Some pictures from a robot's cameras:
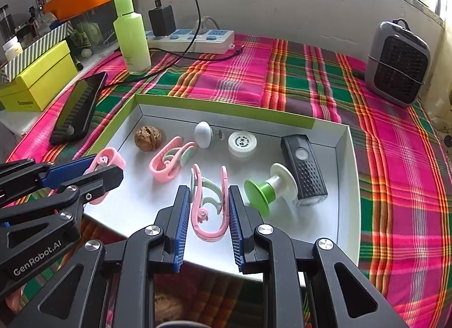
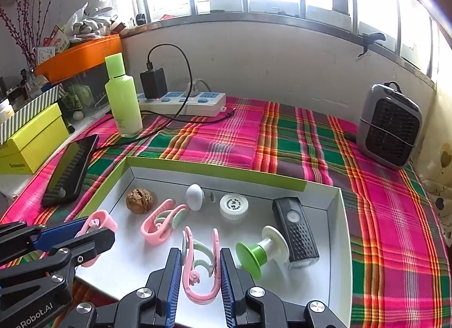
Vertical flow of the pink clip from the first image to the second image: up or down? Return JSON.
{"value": "down"}

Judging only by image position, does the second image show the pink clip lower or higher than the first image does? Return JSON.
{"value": "lower"}

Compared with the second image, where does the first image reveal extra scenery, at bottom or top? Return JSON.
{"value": "bottom"}

